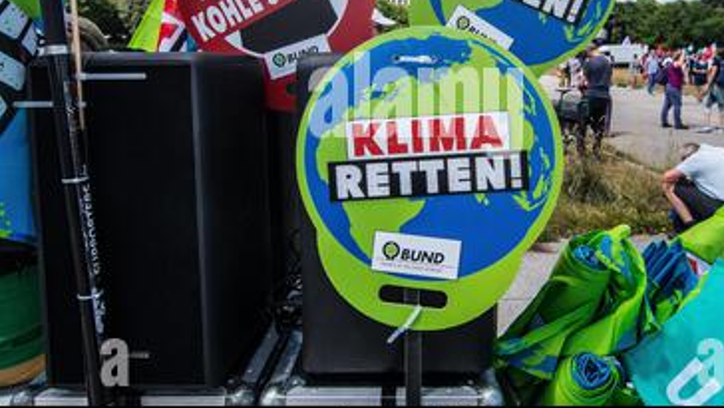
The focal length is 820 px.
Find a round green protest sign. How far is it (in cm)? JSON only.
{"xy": [428, 172], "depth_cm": 132.7}
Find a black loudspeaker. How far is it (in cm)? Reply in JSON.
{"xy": [166, 217], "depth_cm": 145.2}
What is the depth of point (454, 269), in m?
1.333
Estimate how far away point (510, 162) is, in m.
1.334
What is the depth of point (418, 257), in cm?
133.1
